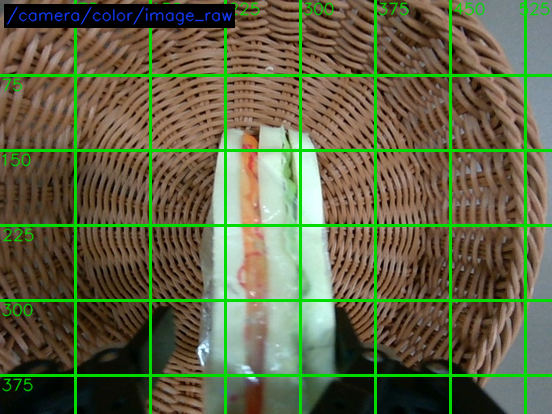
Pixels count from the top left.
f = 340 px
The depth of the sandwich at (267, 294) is 13.8cm.
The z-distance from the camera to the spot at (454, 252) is 18.9cm.
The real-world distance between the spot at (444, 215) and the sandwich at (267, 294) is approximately 11.8cm.
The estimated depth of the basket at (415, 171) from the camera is 19.8cm.
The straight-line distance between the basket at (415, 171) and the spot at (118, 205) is 18.0cm.
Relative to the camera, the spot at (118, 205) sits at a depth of 20.3cm.
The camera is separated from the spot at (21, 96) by 16.0cm.
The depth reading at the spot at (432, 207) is 19.9cm.
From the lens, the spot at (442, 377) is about 9.7cm away.
